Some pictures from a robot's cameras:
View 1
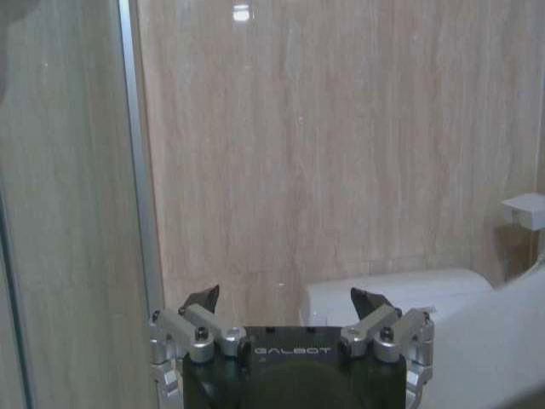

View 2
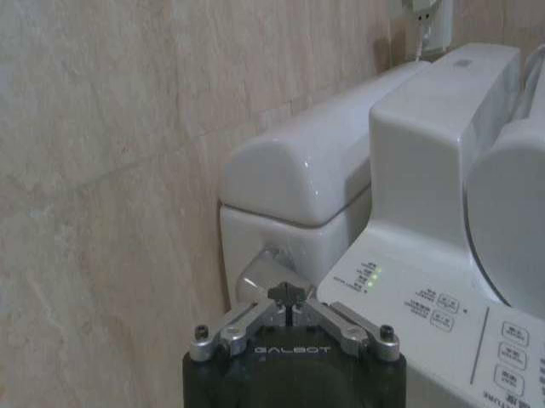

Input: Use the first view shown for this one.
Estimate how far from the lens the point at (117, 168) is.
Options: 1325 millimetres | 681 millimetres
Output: 681 millimetres
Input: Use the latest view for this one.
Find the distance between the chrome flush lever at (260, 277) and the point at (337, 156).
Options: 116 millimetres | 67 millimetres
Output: 116 millimetres
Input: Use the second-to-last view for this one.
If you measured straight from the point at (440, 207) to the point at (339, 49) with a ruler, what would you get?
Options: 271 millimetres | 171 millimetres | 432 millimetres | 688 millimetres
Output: 432 millimetres
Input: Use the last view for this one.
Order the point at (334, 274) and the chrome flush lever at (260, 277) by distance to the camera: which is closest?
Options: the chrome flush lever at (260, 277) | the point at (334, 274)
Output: the point at (334, 274)
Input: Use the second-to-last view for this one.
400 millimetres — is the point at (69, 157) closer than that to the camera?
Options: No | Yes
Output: No
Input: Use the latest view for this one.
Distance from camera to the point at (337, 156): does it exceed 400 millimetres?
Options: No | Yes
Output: No
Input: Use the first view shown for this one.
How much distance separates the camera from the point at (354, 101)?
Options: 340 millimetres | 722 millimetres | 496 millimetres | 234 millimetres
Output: 722 millimetres
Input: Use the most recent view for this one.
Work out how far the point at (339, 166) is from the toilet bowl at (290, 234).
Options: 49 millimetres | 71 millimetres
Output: 71 millimetres
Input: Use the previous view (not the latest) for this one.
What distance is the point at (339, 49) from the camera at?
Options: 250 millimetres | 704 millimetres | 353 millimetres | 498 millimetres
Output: 704 millimetres
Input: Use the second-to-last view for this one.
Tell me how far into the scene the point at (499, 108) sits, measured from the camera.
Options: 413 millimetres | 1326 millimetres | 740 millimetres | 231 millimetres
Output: 740 millimetres
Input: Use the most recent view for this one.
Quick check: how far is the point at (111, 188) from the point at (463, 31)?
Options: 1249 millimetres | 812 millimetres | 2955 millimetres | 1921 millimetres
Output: 812 millimetres
